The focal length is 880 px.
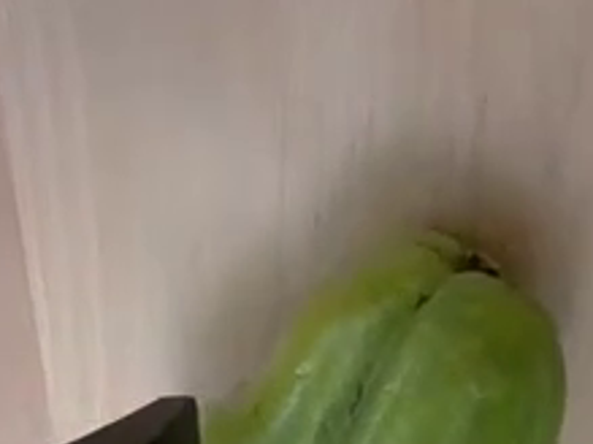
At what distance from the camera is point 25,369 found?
7.12 inches

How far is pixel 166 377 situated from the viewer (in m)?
0.178

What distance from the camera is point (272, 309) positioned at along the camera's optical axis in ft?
0.548

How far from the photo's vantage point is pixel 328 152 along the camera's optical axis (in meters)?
0.151

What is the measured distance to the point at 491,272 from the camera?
5.40 inches

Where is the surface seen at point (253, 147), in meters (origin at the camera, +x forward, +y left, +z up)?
(0.152, 0.007, 0.012)

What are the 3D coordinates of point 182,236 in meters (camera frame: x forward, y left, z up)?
(0.162, 0.020, -0.003)

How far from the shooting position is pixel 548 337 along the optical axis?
0.134 meters

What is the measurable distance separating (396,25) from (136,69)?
0.043 meters

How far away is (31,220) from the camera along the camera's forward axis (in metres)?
0.164

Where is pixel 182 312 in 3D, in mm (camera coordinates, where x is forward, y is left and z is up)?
(170, 21, -18)

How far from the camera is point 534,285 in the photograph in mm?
158

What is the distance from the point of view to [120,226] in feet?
0.534
